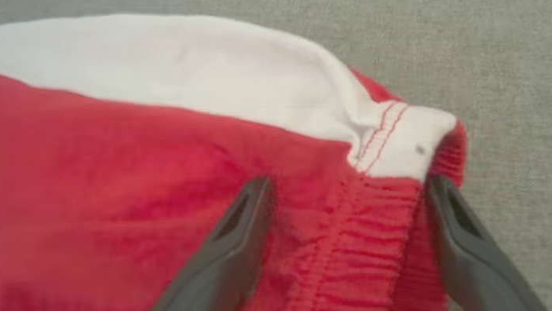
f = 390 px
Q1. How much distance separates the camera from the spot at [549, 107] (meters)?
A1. 0.124 m

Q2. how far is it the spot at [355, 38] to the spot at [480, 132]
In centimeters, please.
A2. 7.2 cm

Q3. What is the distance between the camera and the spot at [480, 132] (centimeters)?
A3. 12.5 cm

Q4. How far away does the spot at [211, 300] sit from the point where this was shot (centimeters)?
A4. 7.5 cm

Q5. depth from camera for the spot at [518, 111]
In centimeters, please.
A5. 12.6 cm

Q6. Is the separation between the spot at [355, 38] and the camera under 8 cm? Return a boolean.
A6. false

